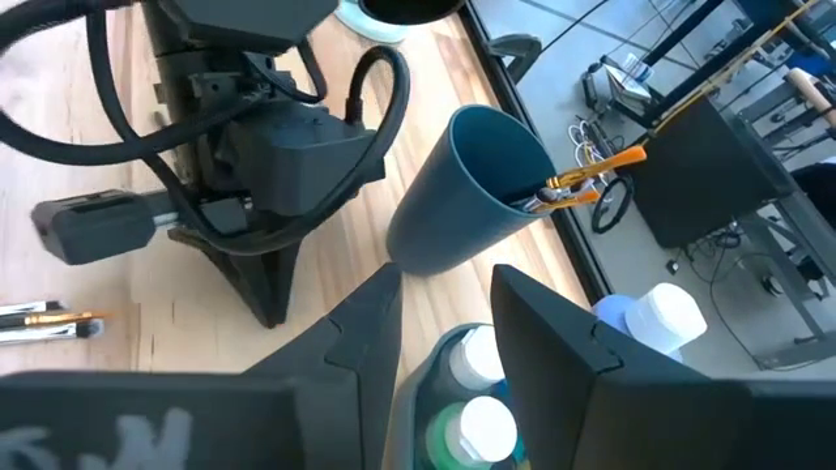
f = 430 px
Operator: Scanning the photo from the right edge inward, does the white cap located at <666, 321> show up later than the dark grey cup located at <489, 161>?
Robot: no
Operator: Picture this frame reflected across its horizontal center line. On which side of the white cap located at <666, 321>, left or right, does the dark grey cup located at <489, 161> land?
Robot: left
Operator: Suppose the image is rotated 180 degrees. Which of the white cap located at <666, 321> or the dark grey cup located at <489, 161> would end up nearer the top edge?
Robot: the white cap
